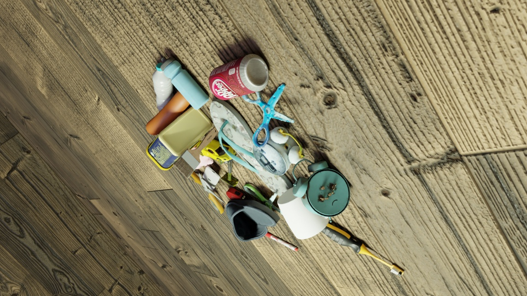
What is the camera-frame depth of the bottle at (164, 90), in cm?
97.0
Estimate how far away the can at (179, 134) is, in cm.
98.1
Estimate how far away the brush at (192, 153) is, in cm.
93.4
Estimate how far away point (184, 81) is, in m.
0.879
